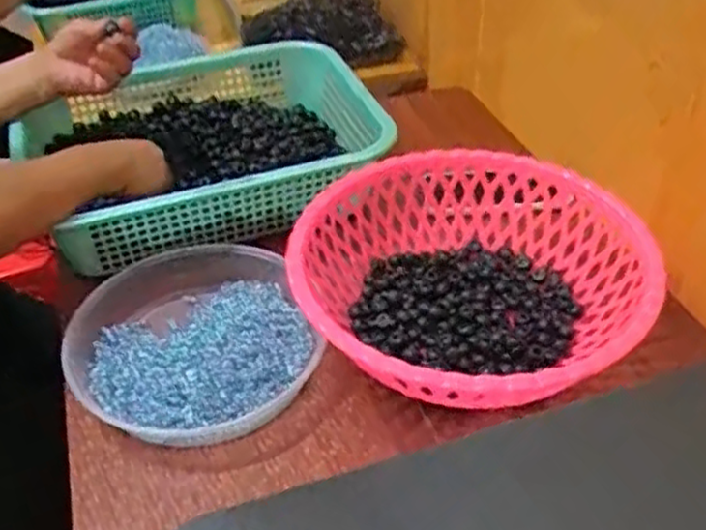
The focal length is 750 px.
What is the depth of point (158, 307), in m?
0.665
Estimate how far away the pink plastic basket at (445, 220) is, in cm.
66.0
